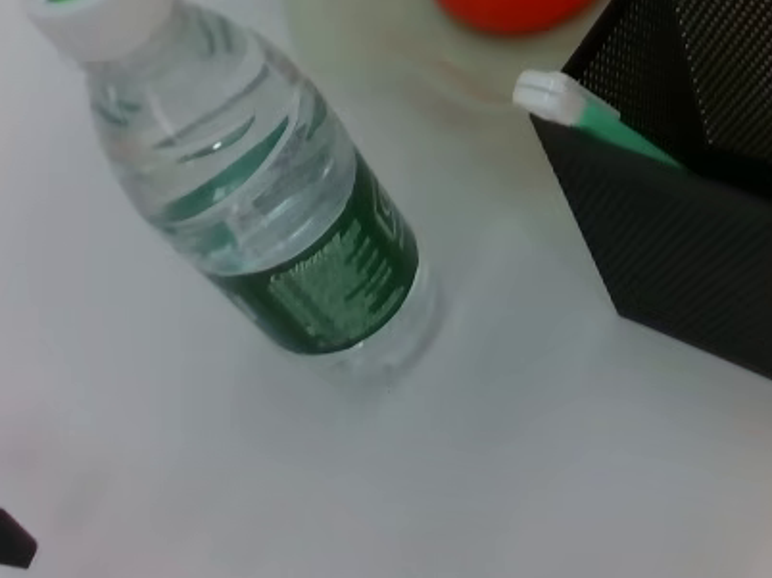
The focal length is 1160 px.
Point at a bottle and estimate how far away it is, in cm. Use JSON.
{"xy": [235, 158], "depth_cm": 30.5}
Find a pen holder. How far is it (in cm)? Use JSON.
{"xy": [755, 62], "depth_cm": 34.6}
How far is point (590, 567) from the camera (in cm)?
33.7
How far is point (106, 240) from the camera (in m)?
0.47
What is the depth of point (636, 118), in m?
0.35
